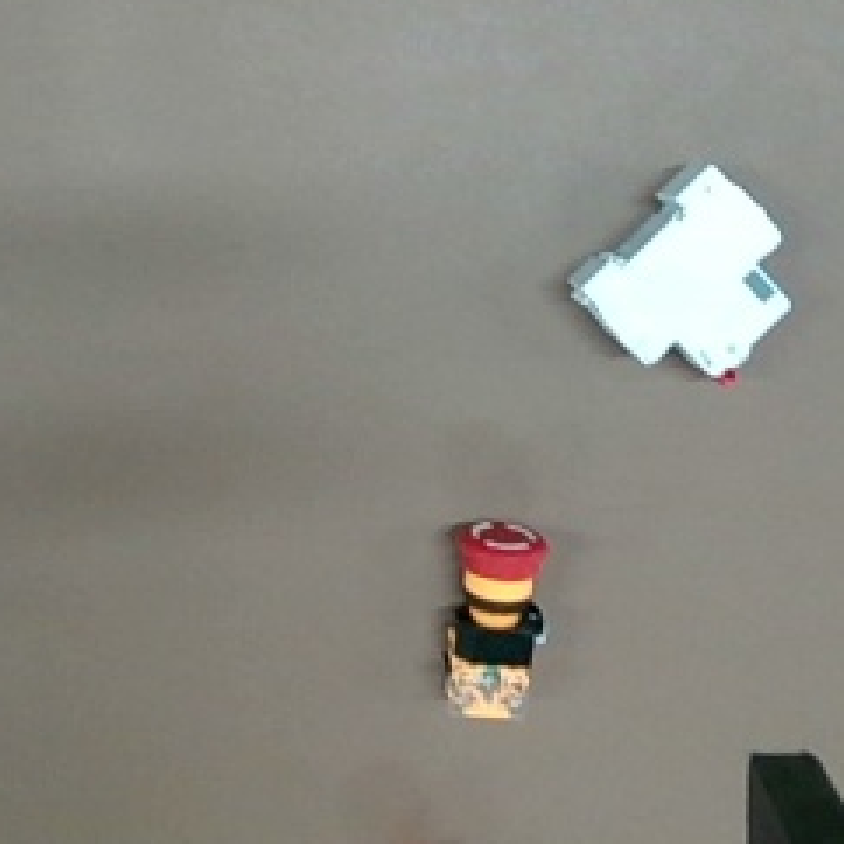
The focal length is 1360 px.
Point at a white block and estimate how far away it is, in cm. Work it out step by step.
Pixel: (684, 271)
Edges: (627, 349), (766, 210)
Size in pixels = √((766 − 627)² + (349 − 210)²) = 197 px
Actual size ≈ 7.9 cm
Distance from the camera = focal length × actual size / size in pixels = 1360 × 7.9 / 197 = 54.5 cm
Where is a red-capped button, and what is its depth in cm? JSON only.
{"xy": [495, 614], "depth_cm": 56.4}
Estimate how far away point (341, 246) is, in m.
0.568
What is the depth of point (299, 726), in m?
0.591
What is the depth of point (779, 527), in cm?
59.8
